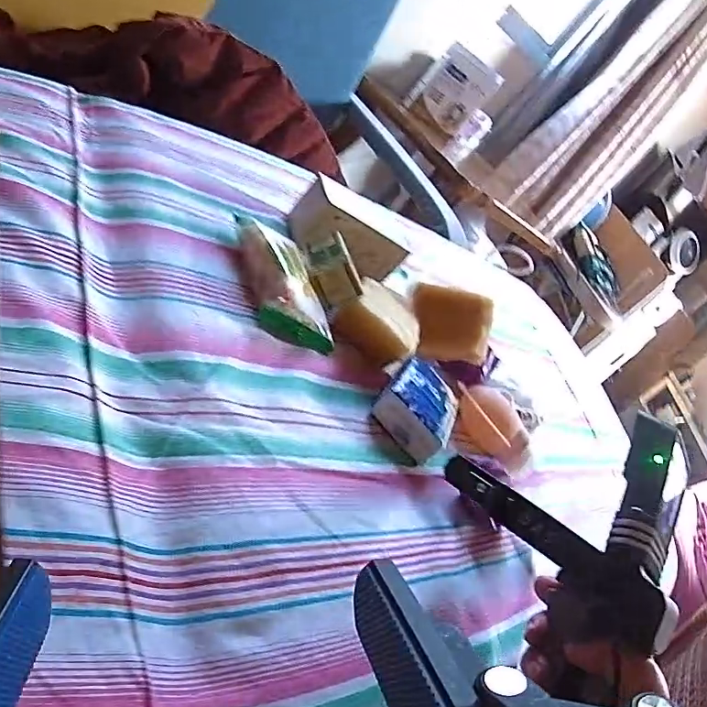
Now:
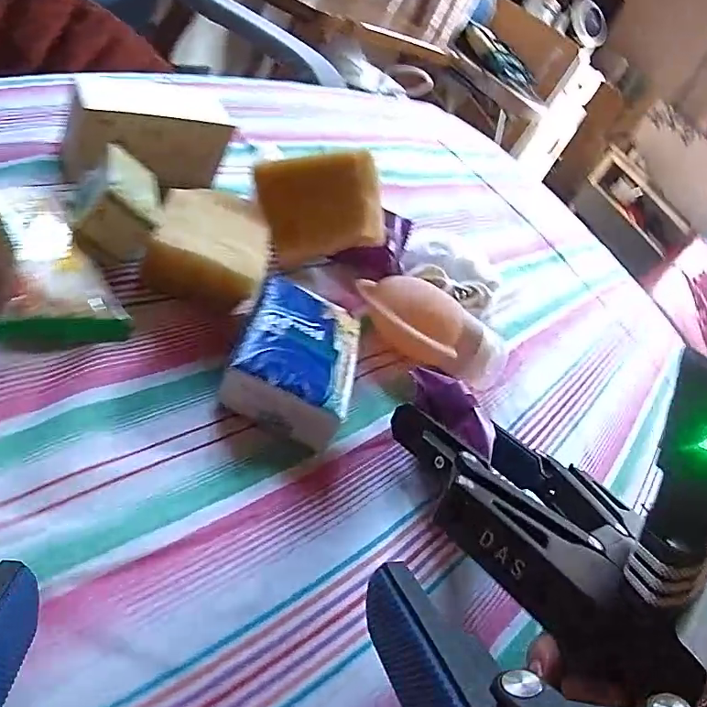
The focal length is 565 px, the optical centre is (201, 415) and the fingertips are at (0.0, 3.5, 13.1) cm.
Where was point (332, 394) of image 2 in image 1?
[440, 431]
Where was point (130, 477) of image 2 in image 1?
[322, 427]
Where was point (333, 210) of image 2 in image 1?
[461, 329]
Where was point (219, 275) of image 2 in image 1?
[391, 339]
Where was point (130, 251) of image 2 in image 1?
[334, 304]
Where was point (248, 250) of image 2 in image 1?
[408, 332]
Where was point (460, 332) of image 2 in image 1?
[516, 433]
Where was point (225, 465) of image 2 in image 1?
[369, 447]
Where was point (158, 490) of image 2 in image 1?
[335, 441]
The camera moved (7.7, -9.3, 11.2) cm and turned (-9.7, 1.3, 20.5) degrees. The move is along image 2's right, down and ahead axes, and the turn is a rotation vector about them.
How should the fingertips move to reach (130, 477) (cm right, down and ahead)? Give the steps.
In image 1: (322, 427)
Lens distortion: small
Without the rotation = (322, 427) rotated by (9.7, -1.3, -20.5) degrees = (290, 291)
Shift in y = 291 - 477 = -186 px
Pixels from centre = 291 - 415 = -124 px
Depth = (focal length × move down - pixels from centre × move ahead) / shift = (565 × (-9.3) - (-124) × 11.2) / (-186) = (-5254.5 - (-1388.8)) / (-186) = -3865.7 / (-186) = 20.8 cm
Right of the camera = (x - centre x) × depth / focal length = (130 - 201) × 20.8 / 565 = -2.6 cm
Down from the camera = (y - centre y) × depth / focal length = (477 - 415) × 20.8 / 565 = 2.3 cm
Offset = (right, down, depth) - fingertips = (-2.6, 2.3, 20.8) - (0.0, 3.5, 13.1) = (-2.6, -1.2, 7.7) cm
Between the fingers? no
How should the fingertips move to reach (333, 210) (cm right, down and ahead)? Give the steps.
In image 1: (461, 329)
Lens distortion: too large to triangulate
Depth ≈ 28.8 cm
Right of the camera ≈ 7.2 cm
Down from the camera ≈ -11.2 cm
Offset = (right, down, depth) - fingertips = (7.2, -11.2, 28.8) - (0.0, 3.5, 13.1) = (7.2, -14.7, 15.7) cm
Between the fingers? no
